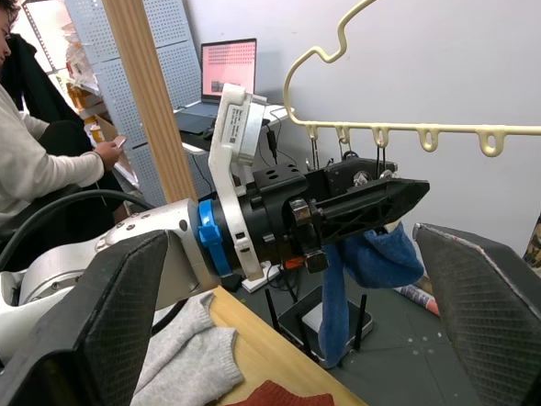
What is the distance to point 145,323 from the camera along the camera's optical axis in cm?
8.6

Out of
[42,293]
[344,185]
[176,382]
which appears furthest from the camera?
[176,382]

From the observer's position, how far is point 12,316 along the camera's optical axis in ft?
0.58

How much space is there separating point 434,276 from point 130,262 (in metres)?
0.08

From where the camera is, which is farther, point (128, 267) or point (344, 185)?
point (344, 185)

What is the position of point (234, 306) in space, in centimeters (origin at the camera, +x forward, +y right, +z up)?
(46.2, -4.6, -13.3)

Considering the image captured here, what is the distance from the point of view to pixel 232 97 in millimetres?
204

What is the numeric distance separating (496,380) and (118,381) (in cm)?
7.6

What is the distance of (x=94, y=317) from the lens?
6.2 centimetres

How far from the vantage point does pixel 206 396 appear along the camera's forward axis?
1.129 feet

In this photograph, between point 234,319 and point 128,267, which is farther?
point 234,319

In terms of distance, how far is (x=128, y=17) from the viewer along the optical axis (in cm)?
45.0

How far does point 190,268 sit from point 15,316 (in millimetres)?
92

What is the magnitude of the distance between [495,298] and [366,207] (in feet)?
0.47

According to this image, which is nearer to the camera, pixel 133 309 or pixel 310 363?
pixel 133 309

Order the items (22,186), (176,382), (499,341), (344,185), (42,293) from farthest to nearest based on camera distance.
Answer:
(22,186) > (176,382) > (344,185) > (42,293) > (499,341)

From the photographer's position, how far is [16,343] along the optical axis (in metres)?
0.18

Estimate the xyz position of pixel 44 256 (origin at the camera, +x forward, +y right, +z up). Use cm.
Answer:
(20.9, -13.5, -3.2)

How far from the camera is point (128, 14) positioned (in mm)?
449

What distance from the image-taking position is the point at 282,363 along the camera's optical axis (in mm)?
380

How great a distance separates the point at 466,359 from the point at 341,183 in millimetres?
183

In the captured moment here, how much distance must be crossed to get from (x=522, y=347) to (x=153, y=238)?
0.279 ft

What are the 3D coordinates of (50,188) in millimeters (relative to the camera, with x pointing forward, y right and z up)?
(926, -582, 38)
